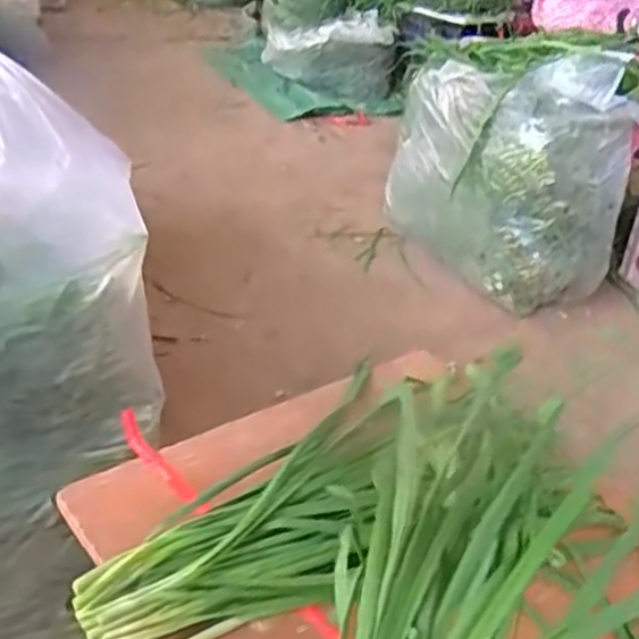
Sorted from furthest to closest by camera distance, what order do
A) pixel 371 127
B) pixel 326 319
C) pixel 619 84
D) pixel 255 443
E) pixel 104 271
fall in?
pixel 371 127 → pixel 326 319 → pixel 619 84 → pixel 104 271 → pixel 255 443

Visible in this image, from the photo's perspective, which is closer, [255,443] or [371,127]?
[255,443]

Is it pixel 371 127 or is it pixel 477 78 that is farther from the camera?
pixel 371 127

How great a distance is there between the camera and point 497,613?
0.378 m

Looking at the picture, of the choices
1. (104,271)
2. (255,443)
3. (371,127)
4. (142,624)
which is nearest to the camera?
(142,624)

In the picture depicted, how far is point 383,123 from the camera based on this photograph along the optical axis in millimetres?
2602

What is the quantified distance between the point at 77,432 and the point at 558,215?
111.4 centimetres

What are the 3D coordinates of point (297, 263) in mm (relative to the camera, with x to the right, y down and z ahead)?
(-49, -128, 1868)

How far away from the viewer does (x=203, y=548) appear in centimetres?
55.1

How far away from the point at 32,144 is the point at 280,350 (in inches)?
38.56

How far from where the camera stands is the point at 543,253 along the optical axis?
162.0cm

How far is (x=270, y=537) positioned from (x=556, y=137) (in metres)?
1.197

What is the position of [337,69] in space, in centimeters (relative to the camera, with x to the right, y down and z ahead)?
(6.1, -84.1, 274.2)

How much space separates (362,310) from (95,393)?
3.438 ft

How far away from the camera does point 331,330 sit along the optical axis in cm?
173.9

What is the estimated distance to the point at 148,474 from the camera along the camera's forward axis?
2.160 feet

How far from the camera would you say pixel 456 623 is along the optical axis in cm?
38.5

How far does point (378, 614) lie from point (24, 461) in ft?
1.547

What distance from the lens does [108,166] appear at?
0.775m

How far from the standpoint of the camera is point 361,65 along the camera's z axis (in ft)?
8.909

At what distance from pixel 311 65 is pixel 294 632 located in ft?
8.137

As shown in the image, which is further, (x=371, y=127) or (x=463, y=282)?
(x=371, y=127)

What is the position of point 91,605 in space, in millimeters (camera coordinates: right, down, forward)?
(-143, 180, 510)
